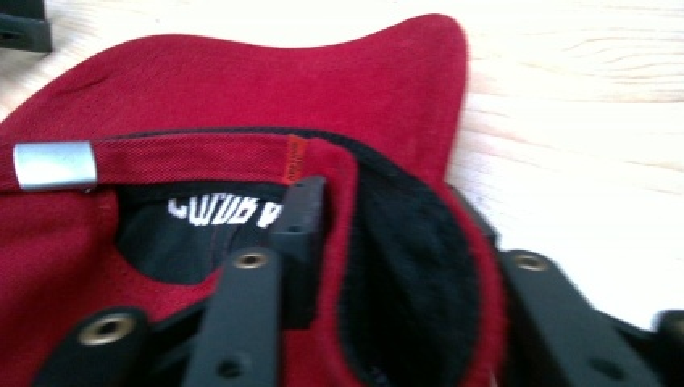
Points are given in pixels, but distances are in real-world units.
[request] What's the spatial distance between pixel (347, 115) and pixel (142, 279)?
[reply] About 0.102 meters apart.
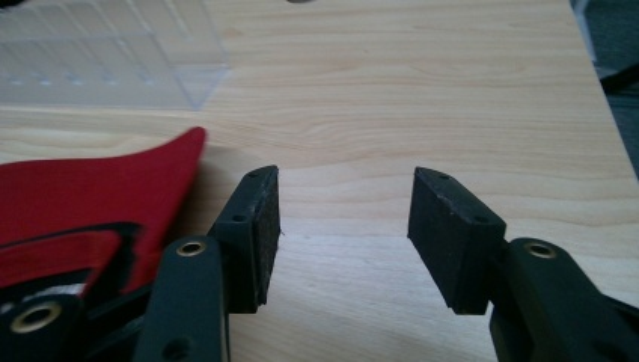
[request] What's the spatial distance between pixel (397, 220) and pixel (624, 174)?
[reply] About 0.118 meters apart.
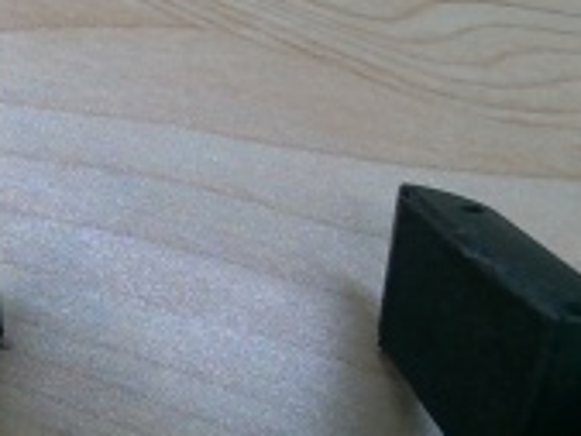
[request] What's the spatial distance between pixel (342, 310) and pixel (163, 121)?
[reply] About 0.043 meters apart.
